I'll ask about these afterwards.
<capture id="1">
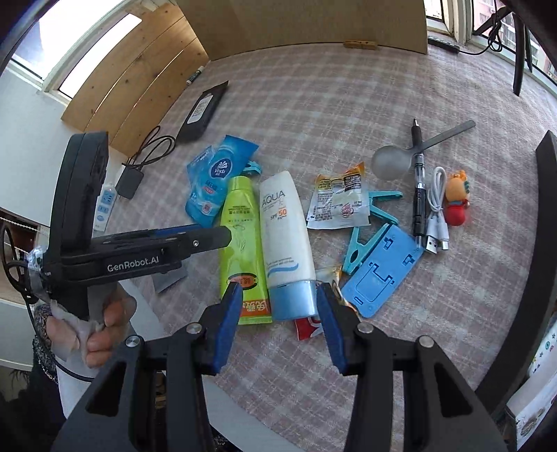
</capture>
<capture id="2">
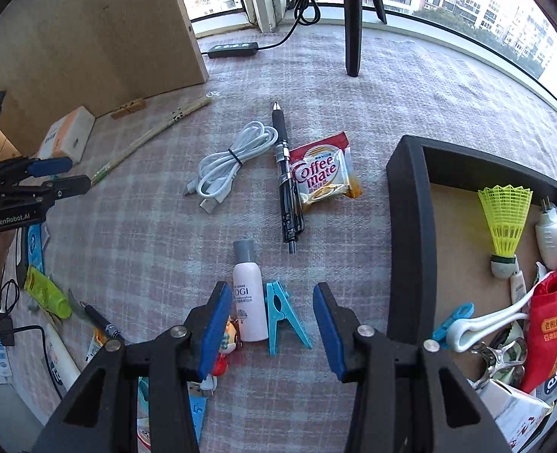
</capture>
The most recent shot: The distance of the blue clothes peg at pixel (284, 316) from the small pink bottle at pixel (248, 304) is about 2.6 cm.
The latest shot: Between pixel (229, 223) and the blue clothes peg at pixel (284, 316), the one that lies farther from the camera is pixel (229, 223).
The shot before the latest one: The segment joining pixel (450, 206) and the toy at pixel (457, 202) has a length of 0.8 cm.
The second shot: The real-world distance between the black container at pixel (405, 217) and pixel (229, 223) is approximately 13.1 cm.
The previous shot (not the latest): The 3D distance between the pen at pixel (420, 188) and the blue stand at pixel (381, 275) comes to 8.5 cm.
